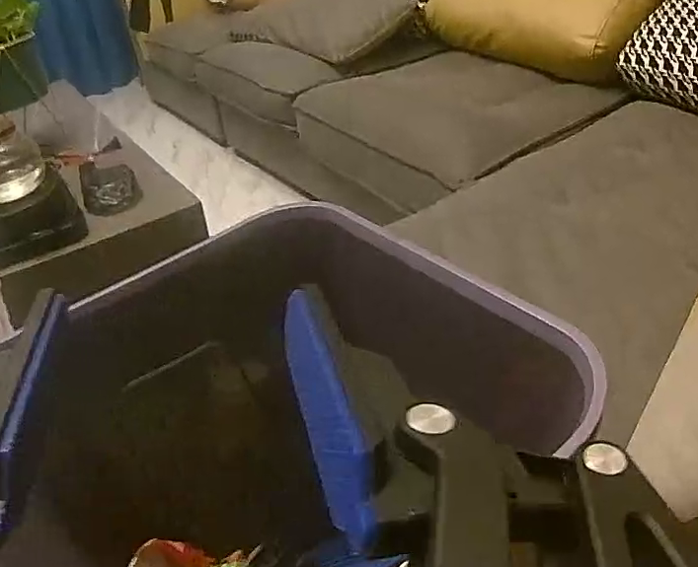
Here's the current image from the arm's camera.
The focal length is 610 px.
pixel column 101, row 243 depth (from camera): 0.94 metres
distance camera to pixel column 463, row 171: 1.12 metres
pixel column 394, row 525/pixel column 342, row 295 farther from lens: pixel column 342, row 295
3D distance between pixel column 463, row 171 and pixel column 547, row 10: 0.53 metres
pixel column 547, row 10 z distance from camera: 1.31 metres
